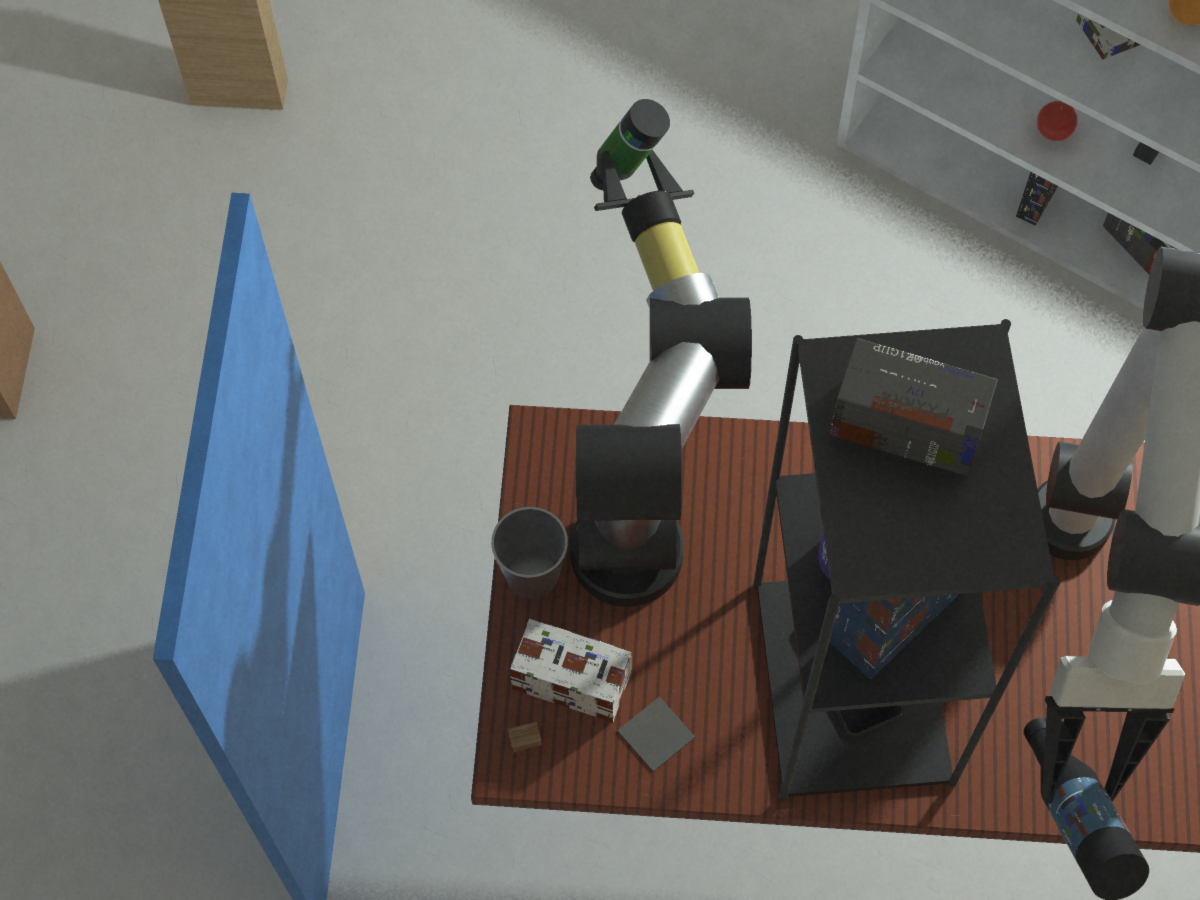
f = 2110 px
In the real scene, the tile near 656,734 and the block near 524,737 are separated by 16 centimetres, point to point.
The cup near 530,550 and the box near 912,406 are 80 centimetres apart.
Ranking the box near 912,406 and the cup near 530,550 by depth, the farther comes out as the cup.
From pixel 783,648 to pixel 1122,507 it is 43 centimetres.
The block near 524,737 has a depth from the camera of 246 centimetres.
